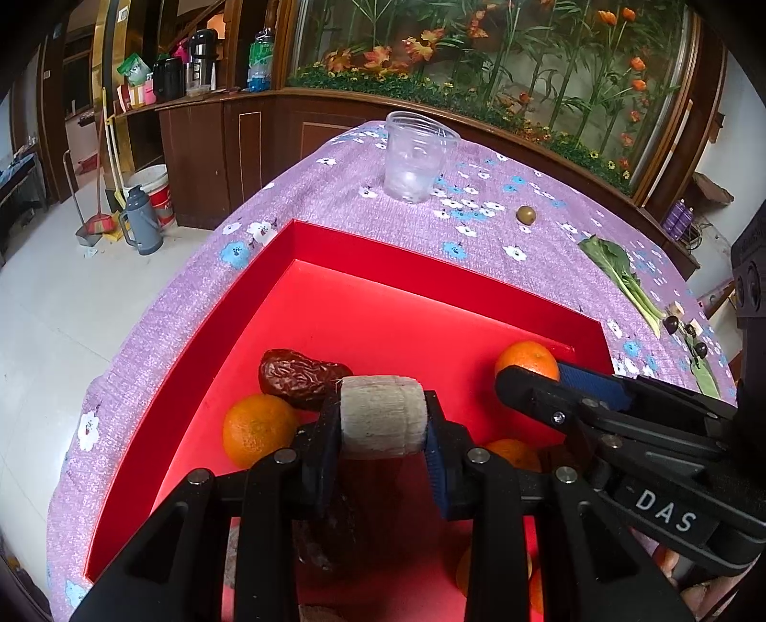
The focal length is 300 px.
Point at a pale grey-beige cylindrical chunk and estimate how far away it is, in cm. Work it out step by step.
Pixel: (383, 416)
Endpoints: (340, 418), (427, 416)
Apparent span = sqrt((427 - 340)^2 + (418 - 416)^2) = 87 px
Actual span ≈ 3.0 cm
Depth = focal length * actual span / apparent span = 300 * 3.0 / 87 = 10.3 cm
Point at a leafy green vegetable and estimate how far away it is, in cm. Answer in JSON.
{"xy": [617, 272], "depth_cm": 28.3}
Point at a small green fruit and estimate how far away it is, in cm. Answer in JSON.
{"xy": [525, 213], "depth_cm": 31.5}
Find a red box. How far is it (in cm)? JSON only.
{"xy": [431, 267], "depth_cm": 18.1}
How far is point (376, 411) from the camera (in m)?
0.10
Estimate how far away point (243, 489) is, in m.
0.07
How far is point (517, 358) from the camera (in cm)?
12.8
